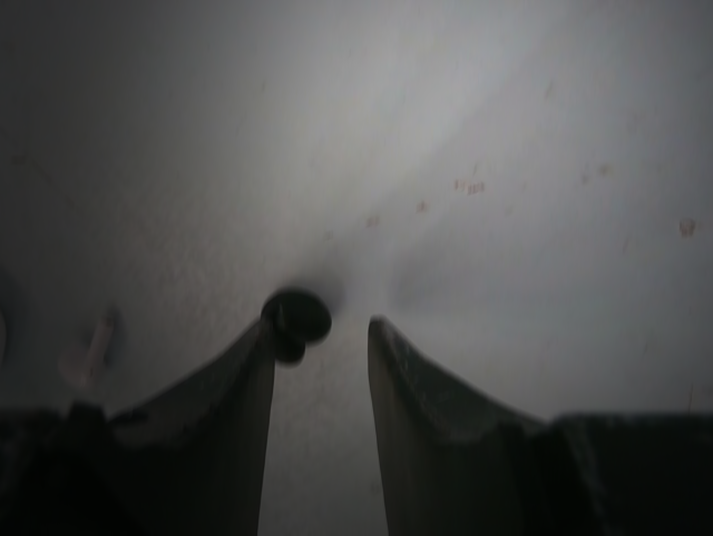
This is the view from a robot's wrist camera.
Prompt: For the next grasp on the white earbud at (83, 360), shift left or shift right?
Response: Left

